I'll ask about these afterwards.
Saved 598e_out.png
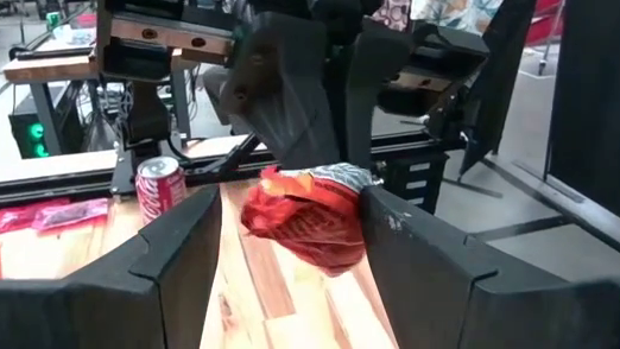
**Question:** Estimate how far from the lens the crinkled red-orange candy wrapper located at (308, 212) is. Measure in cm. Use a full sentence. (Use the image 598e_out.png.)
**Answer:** The crinkled red-orange candy wrapper located at (308, 212) has a depth from the camera of 11.4 cm.

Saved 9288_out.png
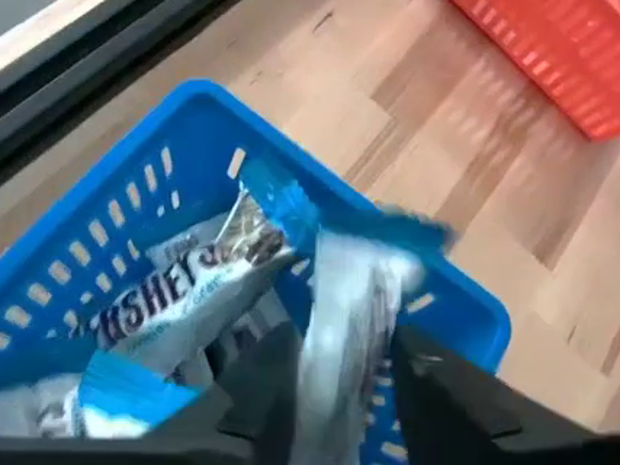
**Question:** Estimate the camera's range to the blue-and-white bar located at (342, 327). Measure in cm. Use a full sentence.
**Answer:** The estimated depth of the blue-and-white bar located at (342, 327) from the camera is 10.5 cm.

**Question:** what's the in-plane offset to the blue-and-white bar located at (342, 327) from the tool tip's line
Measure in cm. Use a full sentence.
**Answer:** Aiming the tool tip at the blue-and-white bar located at (342, 327) without moving forward requires 0.2 cm to the left and 0.6 cm up.

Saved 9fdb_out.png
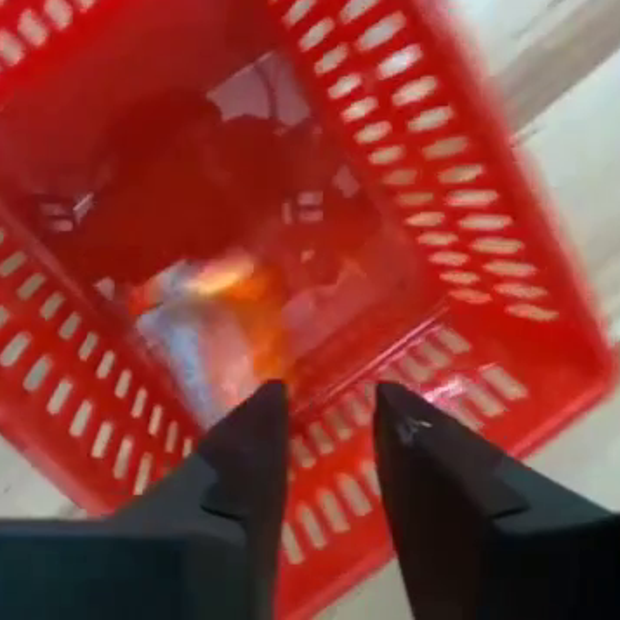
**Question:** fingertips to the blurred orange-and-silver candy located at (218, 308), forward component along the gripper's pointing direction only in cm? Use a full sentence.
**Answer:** Ignoring sideways offset, the blurred orange-and-silver candy located at (218, 308) is ahead of the fingertips along the gripper's pointing direction by 5.3 cm.

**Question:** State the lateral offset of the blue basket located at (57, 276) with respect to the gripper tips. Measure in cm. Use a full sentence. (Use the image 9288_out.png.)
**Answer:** To line the gripper up with the blue basket located at (57, 276), it needs to move 7.2 cm to the left.

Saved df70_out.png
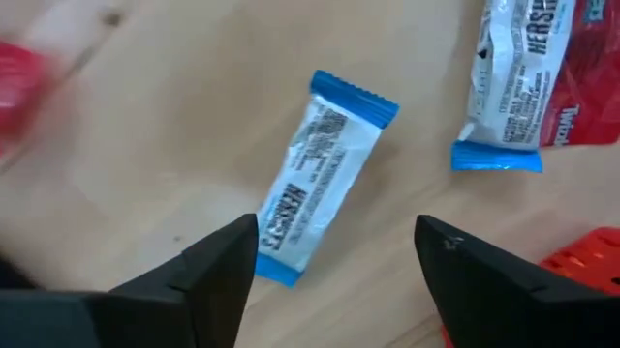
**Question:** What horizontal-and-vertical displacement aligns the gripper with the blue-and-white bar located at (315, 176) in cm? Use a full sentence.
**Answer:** For a straight-on approach to the blue-and-white bar located at (315, 176), shift the end effector 0.9 cm to the left and 1.5 cm up.

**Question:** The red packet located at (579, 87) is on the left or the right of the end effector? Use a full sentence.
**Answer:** Aligning the TCP with the red packet located at (579, 87) requires a shift to the right.

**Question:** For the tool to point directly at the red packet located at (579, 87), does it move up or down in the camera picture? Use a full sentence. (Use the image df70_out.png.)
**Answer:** In the gripper's camera frame, the direction toward the red packet located at (579, 87) is up.

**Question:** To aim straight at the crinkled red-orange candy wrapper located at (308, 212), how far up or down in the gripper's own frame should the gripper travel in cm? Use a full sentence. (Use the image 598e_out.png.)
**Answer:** On the wrist cam picture, the crinkled red-orange candy wrapper located at (308, 212) is away from where the fingers aim, vertically, by 0.4 cm down.

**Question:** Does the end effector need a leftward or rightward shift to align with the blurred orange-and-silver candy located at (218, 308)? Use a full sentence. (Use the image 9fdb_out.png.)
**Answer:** Relative to the gripper, the blurred orange-and-silver candy located at (218, 308) is on the left.

